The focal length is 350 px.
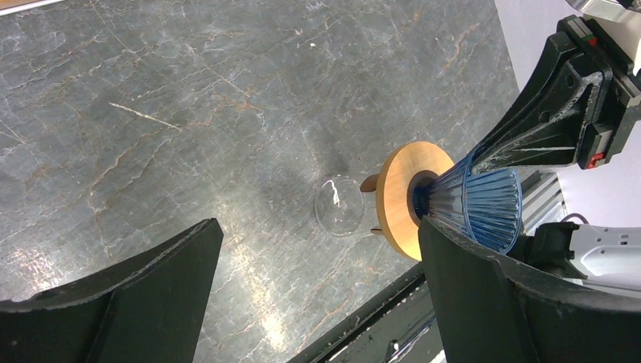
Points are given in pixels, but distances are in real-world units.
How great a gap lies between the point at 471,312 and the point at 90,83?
368 mm

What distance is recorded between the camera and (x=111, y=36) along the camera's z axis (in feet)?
1.114

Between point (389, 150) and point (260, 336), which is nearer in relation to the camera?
point (260, 336)

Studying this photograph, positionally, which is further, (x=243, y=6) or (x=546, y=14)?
(x=546, y=14)

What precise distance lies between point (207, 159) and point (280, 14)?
8.38 inches

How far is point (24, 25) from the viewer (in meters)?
0.304

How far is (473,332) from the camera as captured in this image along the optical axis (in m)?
0.097

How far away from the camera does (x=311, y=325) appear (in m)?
0.433

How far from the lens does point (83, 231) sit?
1.035 feet

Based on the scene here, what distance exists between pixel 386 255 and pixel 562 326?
46.0cm

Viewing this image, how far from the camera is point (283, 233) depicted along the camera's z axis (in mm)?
423

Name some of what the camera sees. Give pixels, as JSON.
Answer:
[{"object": "clear glass cup", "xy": [337, 205]}]

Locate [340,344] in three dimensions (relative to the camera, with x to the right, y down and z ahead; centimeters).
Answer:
(2.5, 21.2, 45.6)

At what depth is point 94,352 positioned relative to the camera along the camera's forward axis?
0.220 ft

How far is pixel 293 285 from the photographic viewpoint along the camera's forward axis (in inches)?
16.73

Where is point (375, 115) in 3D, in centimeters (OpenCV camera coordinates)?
(8.2, -9.8, 52.0)

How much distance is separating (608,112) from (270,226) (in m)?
0.327

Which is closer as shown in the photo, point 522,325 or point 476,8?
point 522,325
